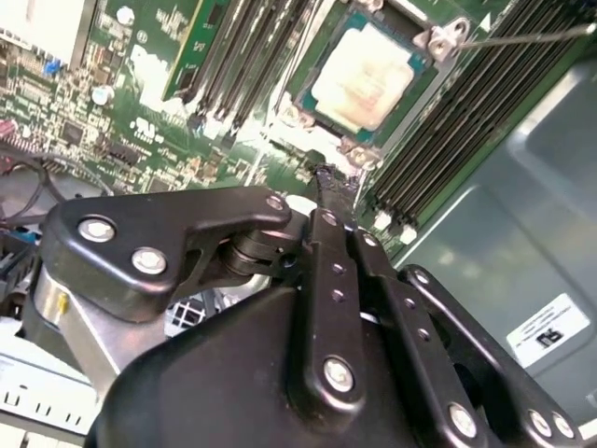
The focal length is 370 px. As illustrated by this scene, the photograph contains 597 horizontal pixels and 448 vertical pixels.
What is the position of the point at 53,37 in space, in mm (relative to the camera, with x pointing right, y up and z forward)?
(-124, 94, 186)

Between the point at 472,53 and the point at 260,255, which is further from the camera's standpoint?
the point at 472,53

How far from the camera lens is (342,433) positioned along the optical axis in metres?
0.061

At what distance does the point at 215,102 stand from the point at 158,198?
13.2 centimetres

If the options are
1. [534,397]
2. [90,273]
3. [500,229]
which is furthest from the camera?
[500,229]

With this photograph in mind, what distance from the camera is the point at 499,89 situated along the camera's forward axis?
19.8 centimetres

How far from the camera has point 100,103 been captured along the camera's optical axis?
20.3cm

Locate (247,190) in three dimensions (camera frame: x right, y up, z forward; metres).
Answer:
(-0.015, 0.010, 0.113)

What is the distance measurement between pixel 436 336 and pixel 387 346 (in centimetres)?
1.2

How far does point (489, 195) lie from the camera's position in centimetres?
20.8

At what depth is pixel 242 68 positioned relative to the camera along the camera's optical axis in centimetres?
19.6

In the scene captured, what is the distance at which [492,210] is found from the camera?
0.200 metres

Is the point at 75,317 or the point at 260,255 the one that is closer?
the point at 75,317

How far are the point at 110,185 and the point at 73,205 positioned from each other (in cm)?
18.6

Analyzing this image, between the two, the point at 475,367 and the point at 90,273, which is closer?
the point at 90,273

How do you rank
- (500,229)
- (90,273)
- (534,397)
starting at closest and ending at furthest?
(90,273) < (534,397) < (500,229)

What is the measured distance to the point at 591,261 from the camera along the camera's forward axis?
140 mm

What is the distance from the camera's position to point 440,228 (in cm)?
23.5

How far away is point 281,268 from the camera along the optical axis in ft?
0.378

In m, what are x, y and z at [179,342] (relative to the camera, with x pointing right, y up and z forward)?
(-0.020, -0.020, 0.062)

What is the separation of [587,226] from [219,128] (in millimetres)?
175

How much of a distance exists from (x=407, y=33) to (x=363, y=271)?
0.455 feet

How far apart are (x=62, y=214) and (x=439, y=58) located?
187 millimetres
